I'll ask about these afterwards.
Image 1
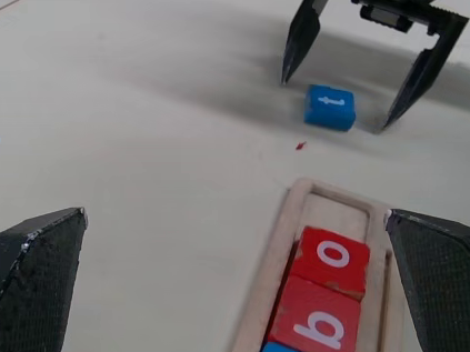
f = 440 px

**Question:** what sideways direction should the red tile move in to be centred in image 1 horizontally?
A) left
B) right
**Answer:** A

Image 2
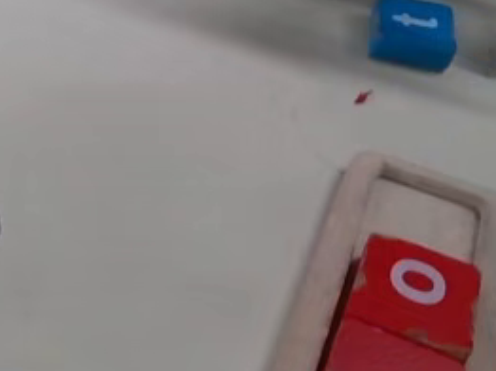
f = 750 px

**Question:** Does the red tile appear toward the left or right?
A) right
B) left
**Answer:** A

